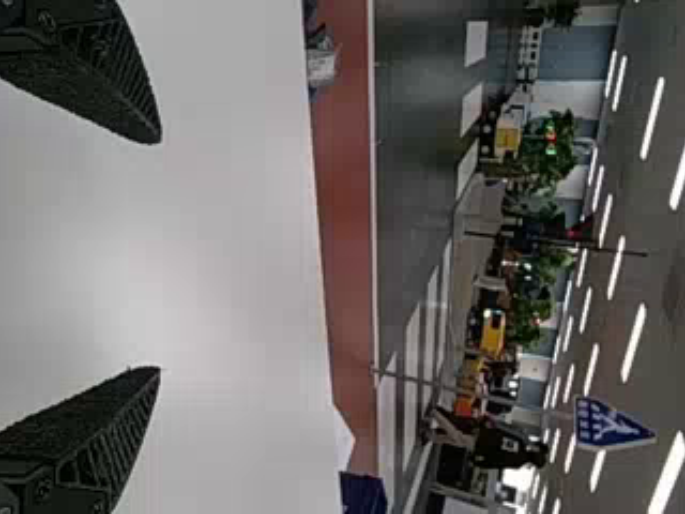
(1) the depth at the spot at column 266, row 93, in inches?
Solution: About 17.3 inches.
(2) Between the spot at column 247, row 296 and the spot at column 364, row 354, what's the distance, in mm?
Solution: About 3394 millimetres.
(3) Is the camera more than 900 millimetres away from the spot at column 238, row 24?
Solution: No.
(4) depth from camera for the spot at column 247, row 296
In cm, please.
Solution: About 45.7 centimetres.
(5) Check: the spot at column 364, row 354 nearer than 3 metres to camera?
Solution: No.
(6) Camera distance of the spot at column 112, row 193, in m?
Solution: About 0.295 metres.
